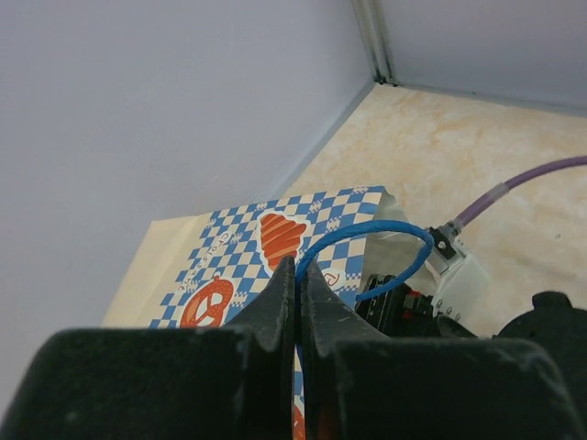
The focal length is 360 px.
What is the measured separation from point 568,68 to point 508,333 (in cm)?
46.2

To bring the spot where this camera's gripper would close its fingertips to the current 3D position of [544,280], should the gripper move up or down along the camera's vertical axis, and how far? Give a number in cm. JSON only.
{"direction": "down", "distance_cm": 4.1}

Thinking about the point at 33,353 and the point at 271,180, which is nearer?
the point at 33,353

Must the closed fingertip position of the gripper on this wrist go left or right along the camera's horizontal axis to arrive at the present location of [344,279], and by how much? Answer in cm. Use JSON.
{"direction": "right", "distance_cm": 3.0}

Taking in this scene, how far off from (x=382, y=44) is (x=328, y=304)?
62.8 cm

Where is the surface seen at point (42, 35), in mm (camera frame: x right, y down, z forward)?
(-230, -167, 319)

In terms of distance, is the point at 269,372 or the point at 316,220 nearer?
the point at 269,372

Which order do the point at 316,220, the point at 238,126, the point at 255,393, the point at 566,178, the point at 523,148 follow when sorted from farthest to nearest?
1. the point at 238,126
2. the point at 523,148
3. the point at 566,178
4. the point at 316,220
5. the point at 255,393

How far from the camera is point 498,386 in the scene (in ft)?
0.100

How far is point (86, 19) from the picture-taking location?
337 mm

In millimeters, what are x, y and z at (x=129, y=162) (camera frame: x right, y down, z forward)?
(-200, -69, 422)

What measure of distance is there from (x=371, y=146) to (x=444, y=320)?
0.357m

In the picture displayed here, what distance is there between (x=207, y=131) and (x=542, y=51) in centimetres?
44.8

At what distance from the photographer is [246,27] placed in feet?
1.491

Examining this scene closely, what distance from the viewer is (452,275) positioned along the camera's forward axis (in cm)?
25.6

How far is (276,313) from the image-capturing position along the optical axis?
8.8cm

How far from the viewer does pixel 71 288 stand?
0.429 metres

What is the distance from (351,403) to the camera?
0.030 meters

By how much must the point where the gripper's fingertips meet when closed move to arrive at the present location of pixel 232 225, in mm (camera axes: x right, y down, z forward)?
(-62, -15, 185)

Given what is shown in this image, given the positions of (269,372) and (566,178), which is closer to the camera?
(269,372)

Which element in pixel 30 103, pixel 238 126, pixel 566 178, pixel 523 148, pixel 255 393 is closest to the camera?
pixel 255 393

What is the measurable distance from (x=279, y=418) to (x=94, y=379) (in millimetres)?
40

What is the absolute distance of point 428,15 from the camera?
20.49 inches

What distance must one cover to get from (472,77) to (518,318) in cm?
50.5

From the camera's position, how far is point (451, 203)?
438 millimetres

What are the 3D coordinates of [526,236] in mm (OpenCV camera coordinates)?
(246, 18, 381)

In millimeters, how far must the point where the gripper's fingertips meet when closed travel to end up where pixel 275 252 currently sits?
137
